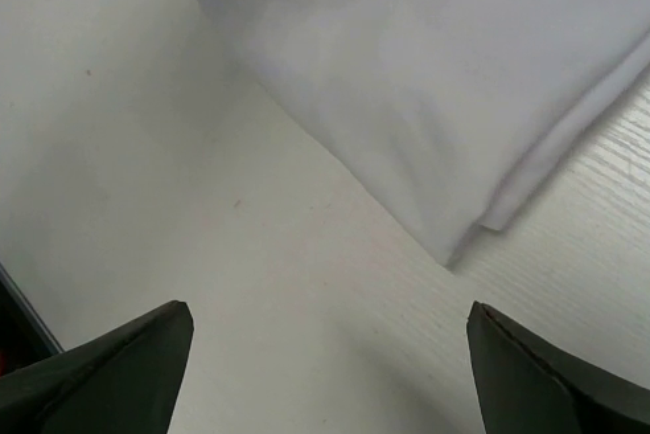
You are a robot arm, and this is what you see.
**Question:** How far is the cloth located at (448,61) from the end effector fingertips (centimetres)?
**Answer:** 16.8 centimetres

